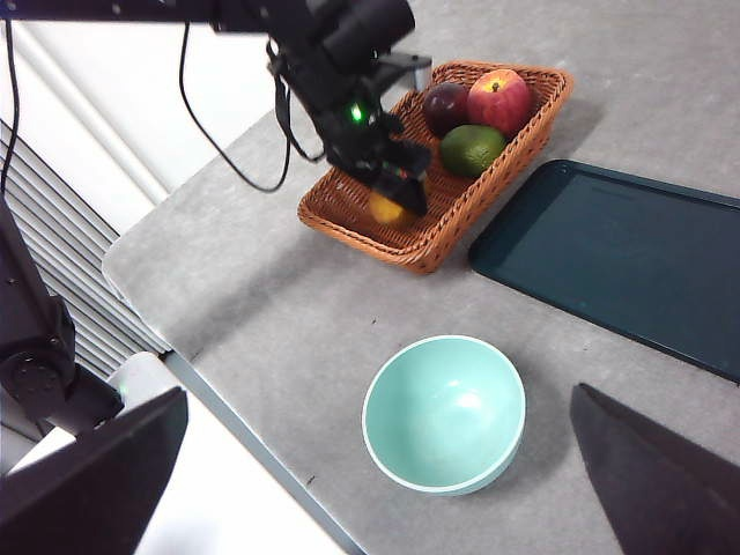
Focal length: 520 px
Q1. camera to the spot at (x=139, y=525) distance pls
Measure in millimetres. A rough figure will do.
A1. 103 mm

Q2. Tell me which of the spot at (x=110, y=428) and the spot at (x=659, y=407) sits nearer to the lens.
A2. the spot at (x=110, y=428)

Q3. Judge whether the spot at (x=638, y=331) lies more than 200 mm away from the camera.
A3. yes

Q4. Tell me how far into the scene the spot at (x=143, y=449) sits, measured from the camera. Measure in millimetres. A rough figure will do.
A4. 103 mm

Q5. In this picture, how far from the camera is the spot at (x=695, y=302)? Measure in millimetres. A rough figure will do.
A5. 410 mm

